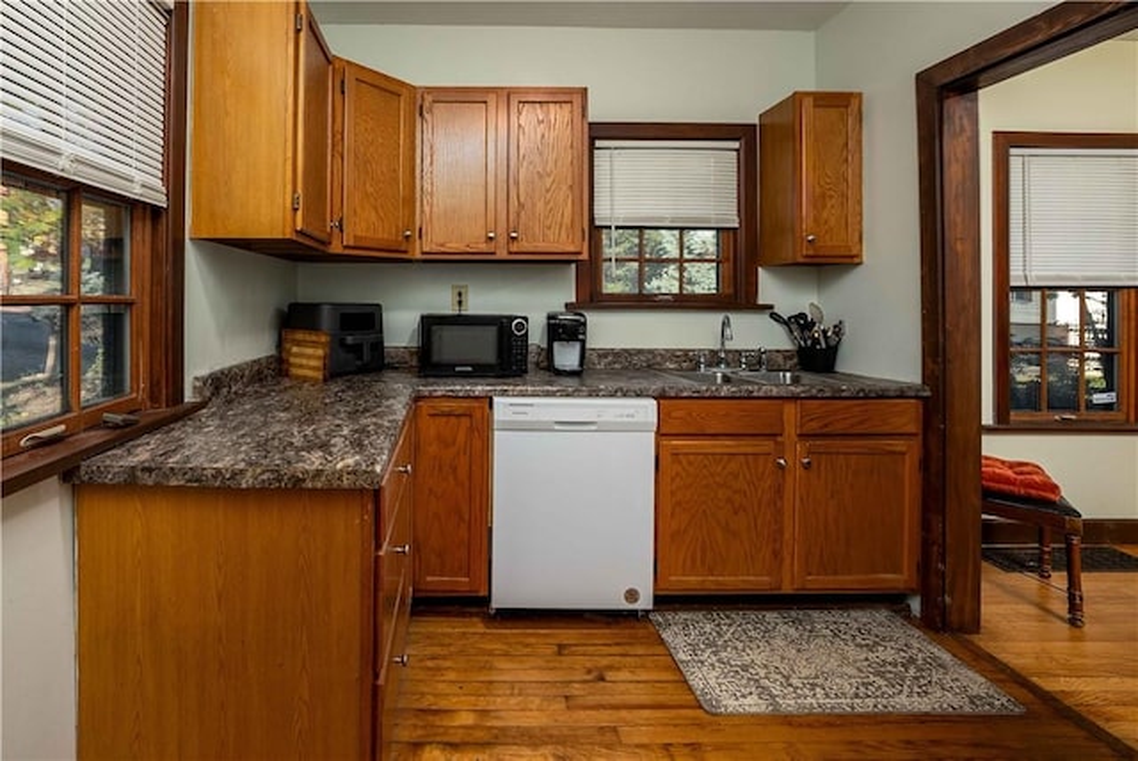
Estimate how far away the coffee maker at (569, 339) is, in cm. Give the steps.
Endpoints: (566, 311), (566, 375)
Actual size: about 27.9 cm
Size in pixels = 375 - 311 = 64 px
Focal length: about 680 px
Distance from the camera = focal length * actual size / size in pixels = 680 * 27.9 / 64 = 296.4 cm
